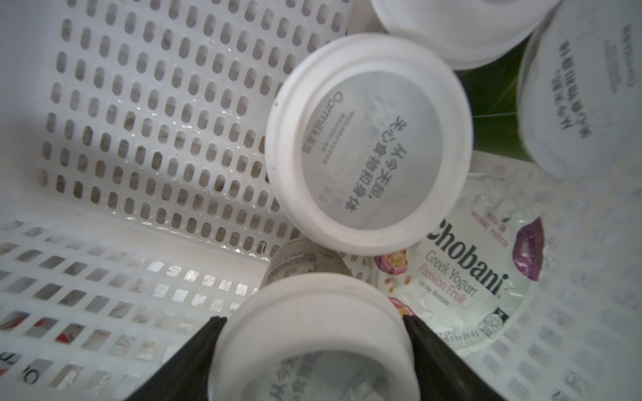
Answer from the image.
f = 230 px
**Compared with the white-lidded cup near (x=368, y=134), does the Chobani cup near (x=462, y=280) need the focus ring turned more toward infinity?**
Yes

**Were the photo reflected across its vertical midline, where would the Chobani cup near (x=462, y=280) end up, right or left?**
Left

**A robot ignoring depth compares the image sizes of the Chobani cup near (x=462, y=280) and the white-lidded cup near (x=368, y=134). Would it overestimate or underestimate the true size of the white-lidded cup near (x=368, y=134) relative to the Chobani cup near (x=462, y=280)?**
Overestimate

**Suppose a robot must pull the Chobani cup near (x=462, y=280), not push it, so it lines up with the image centre. Which side of the Chobani cup near (x=462, y=280) should the gripper hold, left or right?**
Left

